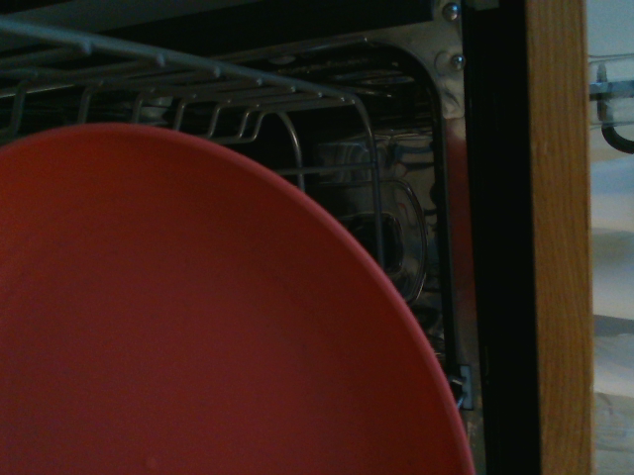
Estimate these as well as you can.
Where along the depth axis is the surface at column 512, row 27, counting from the camera?
A. 11.9 in
B. 43.0 in
C. 22.6 in
D. 81.5 in
Answer:
A. 11.9 in
If you stretched a string from the surface at column 264, row 16 straight to the surface at column 551, row 103, how long would it be?
A. 1.5 in
B. 6.8 in
C. 3.2 in
D. 14.3 in
Answer:
B. 6.8 in
Guess how far the surface at column 264, row 16 is from the lens.
A. 23.6 in
B. 8.5 in
C. 14.2 in
Answer:
C. 14.2 in
Taking the surface at column 537, row 57 as the closer one, how much farther is the surface at column 189, row 39?
A. 5.3 in
B. 3.5 in
Answer:
B. 3.5 in
